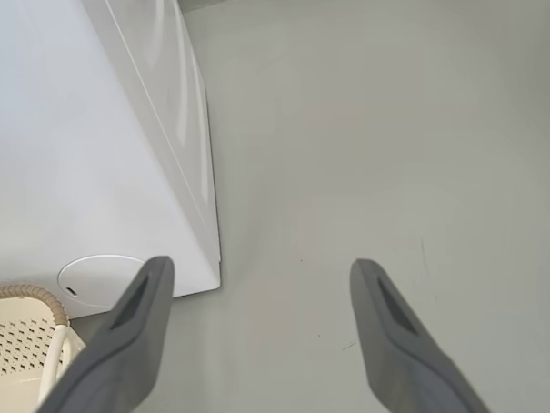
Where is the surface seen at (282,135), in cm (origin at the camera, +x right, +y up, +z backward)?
(1.1, 10.4, -65.5)

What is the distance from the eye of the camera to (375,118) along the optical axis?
25.35 inches

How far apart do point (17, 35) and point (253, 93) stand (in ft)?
1.656

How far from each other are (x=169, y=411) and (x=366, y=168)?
1.207 ft

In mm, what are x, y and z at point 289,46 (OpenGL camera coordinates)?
(27, 291, -805)

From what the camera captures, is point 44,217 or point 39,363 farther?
point 39,363

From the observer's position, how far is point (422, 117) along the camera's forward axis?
628mm

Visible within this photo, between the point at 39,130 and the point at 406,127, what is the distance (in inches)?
18.63

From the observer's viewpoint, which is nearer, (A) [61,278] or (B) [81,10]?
(B) [81,10]

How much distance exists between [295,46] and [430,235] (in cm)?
46.1

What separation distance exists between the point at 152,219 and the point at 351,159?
305 millimetres

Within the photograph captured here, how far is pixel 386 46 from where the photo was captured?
0.755 meters

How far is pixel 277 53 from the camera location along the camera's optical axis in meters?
0.803

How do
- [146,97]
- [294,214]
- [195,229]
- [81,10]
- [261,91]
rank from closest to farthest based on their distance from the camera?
[81,10] → [146,97] → [195,229] → [294,214] → [261,91]

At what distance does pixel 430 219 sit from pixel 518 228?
8.9cm

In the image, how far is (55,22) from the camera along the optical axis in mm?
248

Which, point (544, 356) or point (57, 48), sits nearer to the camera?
point (57, 48)

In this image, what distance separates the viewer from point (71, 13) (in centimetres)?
24.6

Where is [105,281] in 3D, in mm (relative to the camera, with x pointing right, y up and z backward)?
(-175, -78, -450)

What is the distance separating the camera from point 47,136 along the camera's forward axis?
0.307 m

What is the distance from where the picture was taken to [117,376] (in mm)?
68

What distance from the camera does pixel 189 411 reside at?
42.2 centimetres

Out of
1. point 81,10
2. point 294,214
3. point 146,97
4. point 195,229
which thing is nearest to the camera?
point 81,10
